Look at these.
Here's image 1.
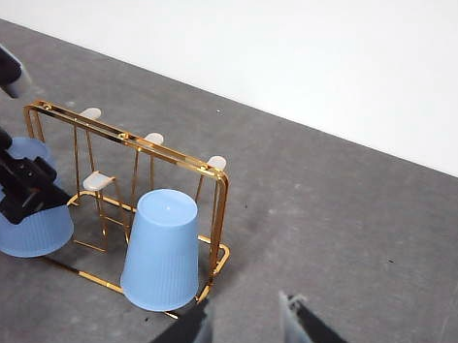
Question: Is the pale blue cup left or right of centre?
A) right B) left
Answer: B

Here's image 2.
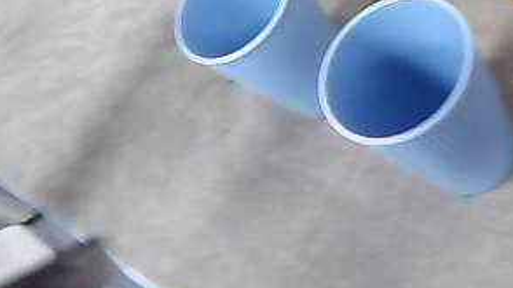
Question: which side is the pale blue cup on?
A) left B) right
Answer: B

